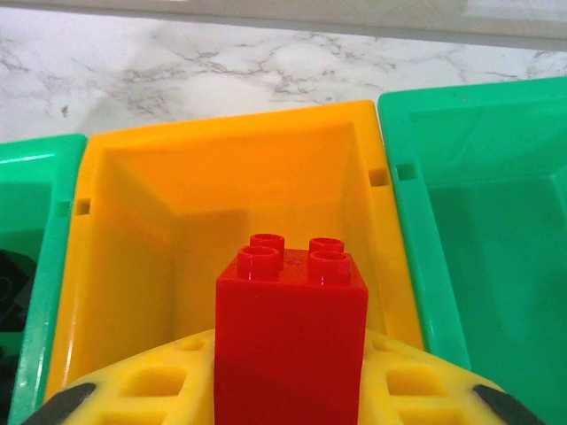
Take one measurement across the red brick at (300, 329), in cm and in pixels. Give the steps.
Real span ≈ 2.8 cm
Edges: (215, 328), (364, 331)
Apparent span = √((364 - 215)² + (331 - 328)²) = 149 px
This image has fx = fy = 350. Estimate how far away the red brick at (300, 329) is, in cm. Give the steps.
Distance from the camera = focal length · real span / apparent span = 350 · 2.8 / 149 = 6.6 cm
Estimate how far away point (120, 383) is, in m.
0.06
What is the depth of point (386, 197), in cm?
12.3
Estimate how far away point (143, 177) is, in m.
0.16
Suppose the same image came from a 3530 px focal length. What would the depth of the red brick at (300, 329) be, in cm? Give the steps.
Distance from the camera = focal length · real span / apparent span = 3530 · 2.8 / 149 = 66.3 cm
